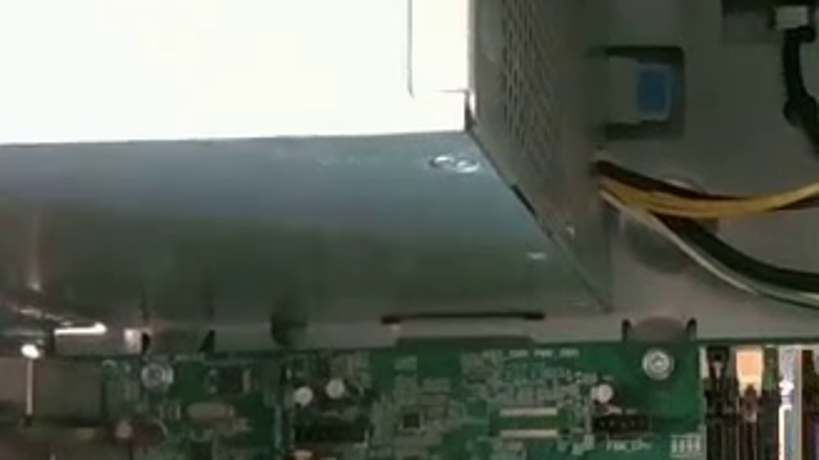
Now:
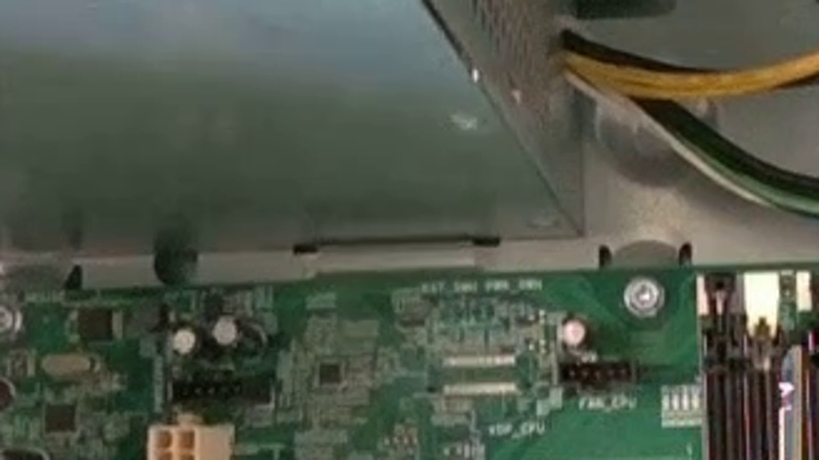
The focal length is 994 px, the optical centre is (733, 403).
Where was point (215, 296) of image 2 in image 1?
[323, 358]
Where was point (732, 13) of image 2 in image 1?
[731, 137]
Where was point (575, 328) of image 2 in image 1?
[605, 389]
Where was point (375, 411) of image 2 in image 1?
[447, 450]
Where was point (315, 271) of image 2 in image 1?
[397, 337]
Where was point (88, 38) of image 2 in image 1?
[304, 221]
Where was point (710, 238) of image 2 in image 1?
[710, 314]
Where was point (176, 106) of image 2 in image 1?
[340, 248]
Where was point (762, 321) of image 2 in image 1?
[750, 386]
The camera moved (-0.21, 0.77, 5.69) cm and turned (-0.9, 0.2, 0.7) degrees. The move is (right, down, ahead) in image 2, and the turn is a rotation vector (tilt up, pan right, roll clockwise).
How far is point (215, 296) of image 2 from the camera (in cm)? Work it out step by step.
Match in image 1: (323, 358)
Lens distortion: small
Corrected for the turn = (323, 358) rotated by (0.9, -0.2, -0.7) degrees = (318, 347)
Shift in x = 318 - 215 = 103 px
Pixels from centre = 318 - 733 = -415 px
Depth = (focal length * move right - pixels from centre * move ahead) / shift = (994 * (-0.21) - (-415) * 5.69) / 103 = (-208.74 - (-2361.35)) / 103 = 2152.61 / 103 = 20.9 cm
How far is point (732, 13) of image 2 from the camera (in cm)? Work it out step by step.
Match in image 1: (731, 137)
Lens distortion: small
Corrected for the turn = (731, 137) rotated by (0.9, -0.2, -0.7) degrees = (724, 120)
Shift in y = 120 - 13 = 107 px
Pixels from centre = 120 - 403 = -283 px
Depth = (focal length * move down - pixels from centre * move ahead) / shift = (994 * 0.77 - (-283) * 5.69) / 107 = (765.38 - (-1610.27)) / 107 = 2375.65 / 107 = 22.2 cm
